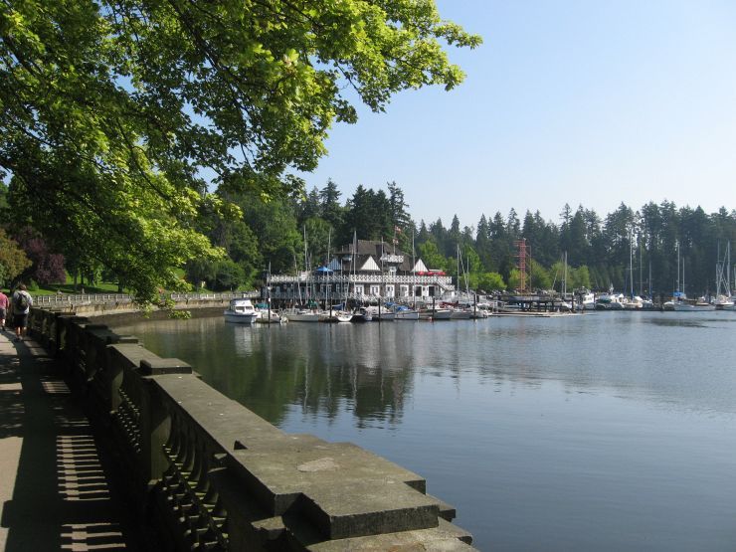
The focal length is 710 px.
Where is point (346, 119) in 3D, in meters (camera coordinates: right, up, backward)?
(-0.43, 3.13, -14.19)

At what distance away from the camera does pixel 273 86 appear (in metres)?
8.99

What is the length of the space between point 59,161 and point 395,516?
13.4 metres

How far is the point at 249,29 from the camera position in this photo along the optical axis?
897 cm

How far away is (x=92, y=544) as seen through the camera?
19.9ft

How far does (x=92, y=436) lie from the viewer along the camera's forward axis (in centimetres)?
991

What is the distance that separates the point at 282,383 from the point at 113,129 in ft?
70.1

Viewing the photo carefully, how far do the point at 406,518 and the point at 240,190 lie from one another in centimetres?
1076

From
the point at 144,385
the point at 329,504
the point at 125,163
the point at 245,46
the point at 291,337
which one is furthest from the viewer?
the point at 291,337

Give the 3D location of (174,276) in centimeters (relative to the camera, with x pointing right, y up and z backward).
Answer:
(-460, 0, -1684)

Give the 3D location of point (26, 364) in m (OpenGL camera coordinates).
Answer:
(-8.34, -2.16, -17.28)

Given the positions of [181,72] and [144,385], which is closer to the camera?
[144,385]

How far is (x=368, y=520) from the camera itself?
282 cm

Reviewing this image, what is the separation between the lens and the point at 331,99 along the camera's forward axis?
537 inches

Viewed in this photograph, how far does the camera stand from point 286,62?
8.47m

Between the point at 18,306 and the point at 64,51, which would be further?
the point at 18,306

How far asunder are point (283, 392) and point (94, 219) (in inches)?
636

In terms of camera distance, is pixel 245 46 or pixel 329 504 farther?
pixel 245 46

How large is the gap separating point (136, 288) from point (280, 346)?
38179mm

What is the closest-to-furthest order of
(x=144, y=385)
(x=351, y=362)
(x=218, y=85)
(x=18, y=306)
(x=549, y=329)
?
(x=144, y=385), (x=218, y=85), (x=18, y=306), (x=351, y=362), (x=549, y=329)

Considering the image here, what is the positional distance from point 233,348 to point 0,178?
36.2 metres

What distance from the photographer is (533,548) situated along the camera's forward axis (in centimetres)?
1269

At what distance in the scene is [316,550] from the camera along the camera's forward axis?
2.73 metres
